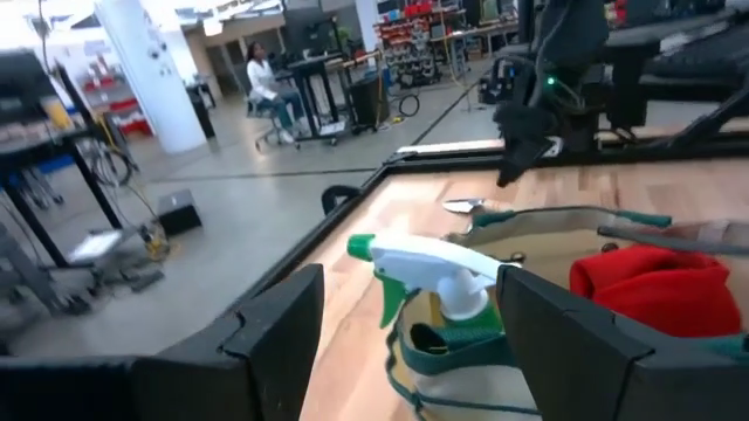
up-down alignment to the bag seen at (453,373), tool frame: Down: 83 mm
fingertip-nearest of the green-and-white spray bottle, the smooth teal-green handle seen at (659,221): The green-and-white spray bottle
the bag seen at (453,373) L-R distance from jaws: Right: 27 mm
